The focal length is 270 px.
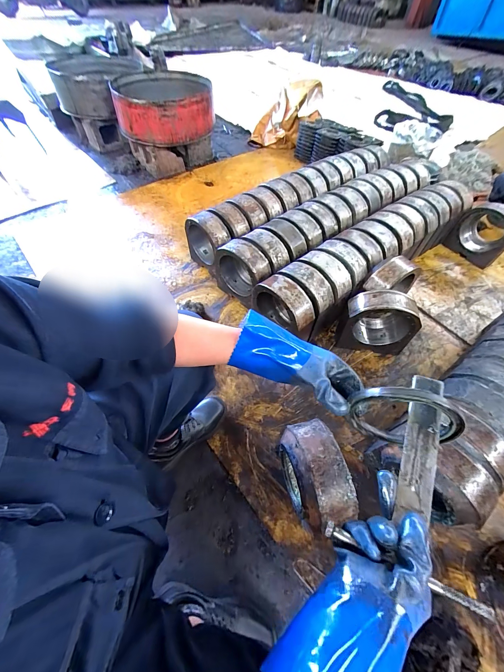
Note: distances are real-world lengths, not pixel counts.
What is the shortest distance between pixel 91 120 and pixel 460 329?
7.282 ft

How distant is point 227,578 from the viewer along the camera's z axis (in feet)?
2.157

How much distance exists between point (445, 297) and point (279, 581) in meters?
1.198

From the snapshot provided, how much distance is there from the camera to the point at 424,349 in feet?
3.366

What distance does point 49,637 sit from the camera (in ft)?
0.696

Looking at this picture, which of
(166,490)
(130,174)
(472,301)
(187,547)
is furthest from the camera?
(130,174)

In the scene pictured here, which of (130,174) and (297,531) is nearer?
(297,531)

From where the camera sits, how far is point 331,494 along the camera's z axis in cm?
54.9

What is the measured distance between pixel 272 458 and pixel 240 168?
1.698m

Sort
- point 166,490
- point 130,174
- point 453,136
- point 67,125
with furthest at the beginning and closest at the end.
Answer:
point 453,136
point 67,125
point 130,174
point 166,490

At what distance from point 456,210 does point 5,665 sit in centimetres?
167.5

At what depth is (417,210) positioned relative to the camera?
113.8 cm

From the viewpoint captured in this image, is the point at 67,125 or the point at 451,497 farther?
the point at 67,125

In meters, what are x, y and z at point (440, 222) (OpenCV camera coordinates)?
(0.801, -0.481, 1.162)

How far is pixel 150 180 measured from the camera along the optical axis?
159.4 centimetres

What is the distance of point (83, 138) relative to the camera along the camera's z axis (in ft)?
5.740

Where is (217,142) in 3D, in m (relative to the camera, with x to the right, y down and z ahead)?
(-0.232, -1.311, 1.847)

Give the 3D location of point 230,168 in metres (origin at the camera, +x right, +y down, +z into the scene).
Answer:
(-0.132, -1.044, 1.701)

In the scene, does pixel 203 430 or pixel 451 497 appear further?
pixel 203 430

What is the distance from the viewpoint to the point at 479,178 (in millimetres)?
1689

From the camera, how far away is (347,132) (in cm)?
159.3

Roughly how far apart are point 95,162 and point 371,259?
1.810 metres

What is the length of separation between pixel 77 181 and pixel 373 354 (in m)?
1.938
